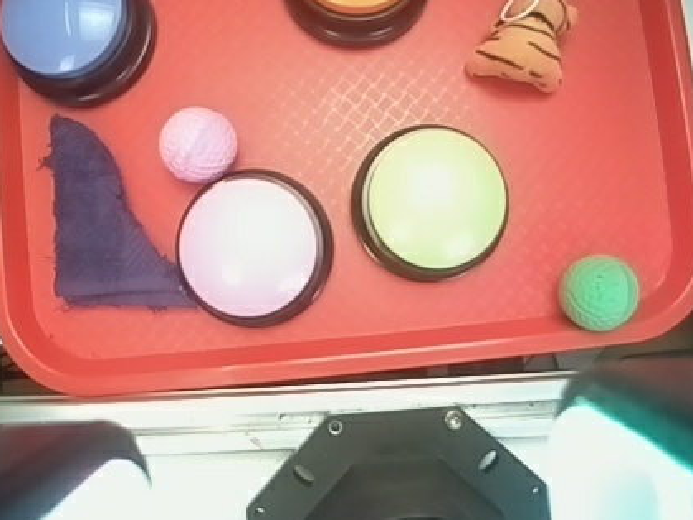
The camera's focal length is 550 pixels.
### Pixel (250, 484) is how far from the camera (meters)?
Roughly 0.337m from the viewpoint.

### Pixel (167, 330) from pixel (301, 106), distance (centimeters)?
The distance is about 16.1cm.

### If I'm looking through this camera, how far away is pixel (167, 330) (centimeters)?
Close to 33.6cm.

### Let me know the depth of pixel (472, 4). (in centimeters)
About 34.4cm.

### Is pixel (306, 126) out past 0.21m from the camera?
yep

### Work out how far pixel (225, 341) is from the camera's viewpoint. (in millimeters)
Roughly 336mm from the viewpoint.

